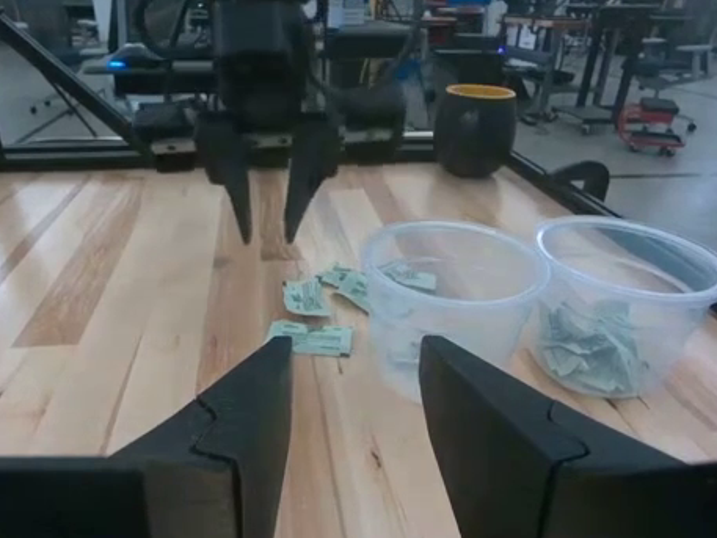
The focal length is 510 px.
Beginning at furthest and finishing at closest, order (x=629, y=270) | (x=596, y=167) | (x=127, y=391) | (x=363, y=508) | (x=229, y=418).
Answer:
(x=596, y=167)
(x=629, y=270)
(x=127, y=391)
(x=363, y=508)
(x=229, y=418)

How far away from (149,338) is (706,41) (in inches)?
193.57

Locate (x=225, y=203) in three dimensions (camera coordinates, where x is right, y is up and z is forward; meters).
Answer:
(-0.157, 0.077, 0.585)

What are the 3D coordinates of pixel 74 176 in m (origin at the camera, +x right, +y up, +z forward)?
(-0.374, 0.122, 0.637)

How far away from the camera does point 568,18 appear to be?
3.82m

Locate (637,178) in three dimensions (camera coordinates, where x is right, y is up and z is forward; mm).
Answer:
(1842, 606, 3578)

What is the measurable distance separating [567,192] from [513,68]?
12.374 ft

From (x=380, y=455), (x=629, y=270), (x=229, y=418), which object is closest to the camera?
(x=229, y=418)

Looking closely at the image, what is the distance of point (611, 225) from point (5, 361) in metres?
0.42

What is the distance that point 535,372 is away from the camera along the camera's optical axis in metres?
0.35

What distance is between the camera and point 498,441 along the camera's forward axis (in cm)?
7.4

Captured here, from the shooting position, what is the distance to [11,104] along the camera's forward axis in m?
3.12

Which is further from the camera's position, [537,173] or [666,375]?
[537,173]

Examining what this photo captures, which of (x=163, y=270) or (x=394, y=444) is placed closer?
(x=394, y=444)

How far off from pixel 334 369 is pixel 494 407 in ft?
0.90

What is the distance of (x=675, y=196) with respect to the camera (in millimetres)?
3306

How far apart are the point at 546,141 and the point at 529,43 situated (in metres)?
0.78

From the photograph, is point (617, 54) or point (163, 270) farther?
point (617, 54)

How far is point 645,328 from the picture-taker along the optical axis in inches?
11.69

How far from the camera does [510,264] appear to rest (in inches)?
12.78

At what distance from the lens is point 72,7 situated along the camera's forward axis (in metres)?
3.87

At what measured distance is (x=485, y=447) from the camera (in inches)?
3.08

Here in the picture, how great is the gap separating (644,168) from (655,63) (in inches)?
34.83
